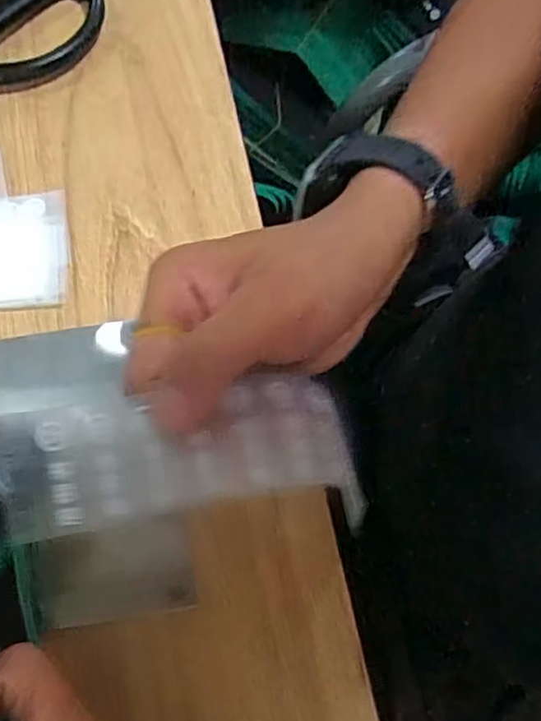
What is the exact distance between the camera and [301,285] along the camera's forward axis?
0.721 feet

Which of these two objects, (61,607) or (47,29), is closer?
(61,607)

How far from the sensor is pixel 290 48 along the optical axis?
899mm

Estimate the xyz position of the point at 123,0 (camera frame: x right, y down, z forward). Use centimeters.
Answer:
(-8.7, -19.1, 39.8)

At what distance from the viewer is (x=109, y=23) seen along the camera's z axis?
0.39m

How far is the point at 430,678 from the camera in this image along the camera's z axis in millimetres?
454

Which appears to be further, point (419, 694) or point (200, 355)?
point (419, 694)

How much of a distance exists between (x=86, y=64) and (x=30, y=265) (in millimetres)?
123

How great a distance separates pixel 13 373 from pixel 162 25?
0.690 ft

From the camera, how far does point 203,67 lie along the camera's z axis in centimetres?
38.6

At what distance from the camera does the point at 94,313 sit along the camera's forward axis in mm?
319

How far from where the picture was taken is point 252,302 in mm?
217

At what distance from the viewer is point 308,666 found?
10.66 inches

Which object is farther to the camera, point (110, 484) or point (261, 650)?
point (261, 650)

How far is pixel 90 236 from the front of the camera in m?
0.34

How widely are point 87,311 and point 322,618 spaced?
185 mm

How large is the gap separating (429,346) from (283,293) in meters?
0.23

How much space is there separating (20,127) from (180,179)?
0.09 meters

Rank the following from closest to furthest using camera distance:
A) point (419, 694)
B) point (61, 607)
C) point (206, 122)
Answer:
point (61, 607) < point (206, 122) < point (419, 694)

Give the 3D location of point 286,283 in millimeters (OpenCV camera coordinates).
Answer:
(3, -21, 219)

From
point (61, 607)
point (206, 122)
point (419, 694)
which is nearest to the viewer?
point (61, 607)

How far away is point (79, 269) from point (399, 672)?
1.171 ft

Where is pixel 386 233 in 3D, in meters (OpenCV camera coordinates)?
(0.039, -0.042, 0.267)
